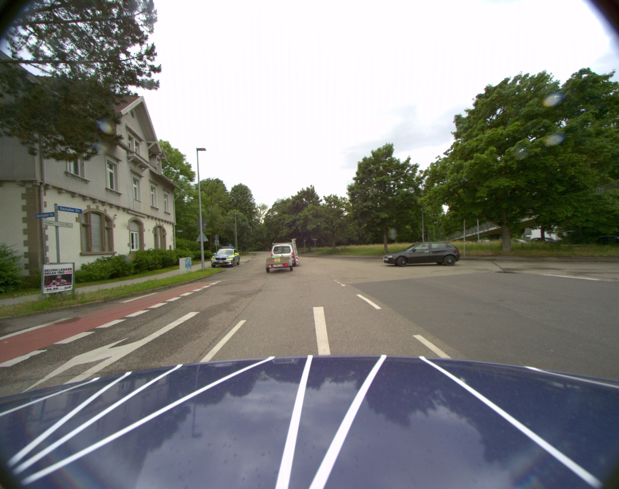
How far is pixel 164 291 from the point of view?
9126mm

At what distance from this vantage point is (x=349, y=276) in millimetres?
10784

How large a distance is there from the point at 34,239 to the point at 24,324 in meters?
6.93

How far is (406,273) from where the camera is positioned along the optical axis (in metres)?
11.1

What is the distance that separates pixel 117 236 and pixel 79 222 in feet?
11.1

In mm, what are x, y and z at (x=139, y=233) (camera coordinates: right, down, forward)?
(-14521, -1147, 18480)

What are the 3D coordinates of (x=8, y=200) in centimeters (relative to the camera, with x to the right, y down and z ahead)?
(-1323, -203, 951)

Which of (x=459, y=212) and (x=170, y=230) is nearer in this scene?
(x=459, y=212)

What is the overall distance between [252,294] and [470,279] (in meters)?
8.53

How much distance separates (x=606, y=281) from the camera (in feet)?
24.4

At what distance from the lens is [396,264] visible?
1295cm

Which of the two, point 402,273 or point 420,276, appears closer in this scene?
point 420,276

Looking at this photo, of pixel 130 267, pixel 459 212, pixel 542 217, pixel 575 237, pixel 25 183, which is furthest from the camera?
pixel 575 237

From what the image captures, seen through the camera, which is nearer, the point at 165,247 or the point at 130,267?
the point at 130,267

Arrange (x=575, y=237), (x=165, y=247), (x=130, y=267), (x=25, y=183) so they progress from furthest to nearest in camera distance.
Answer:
(x=575, y=237) → (x=165, y=247) → (x=130, y=267) → (x=25, y=183)

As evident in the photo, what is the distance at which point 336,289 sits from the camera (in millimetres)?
7907

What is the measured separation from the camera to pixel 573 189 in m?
16.8

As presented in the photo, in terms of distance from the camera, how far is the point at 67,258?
1123 cm

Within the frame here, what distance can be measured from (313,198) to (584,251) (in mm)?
36411

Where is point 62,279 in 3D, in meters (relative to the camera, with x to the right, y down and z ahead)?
(-7.66, 1.02, 6.72)

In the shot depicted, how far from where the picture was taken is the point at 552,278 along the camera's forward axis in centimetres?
816

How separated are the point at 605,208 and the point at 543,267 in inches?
303

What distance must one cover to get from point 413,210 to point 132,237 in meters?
28.0
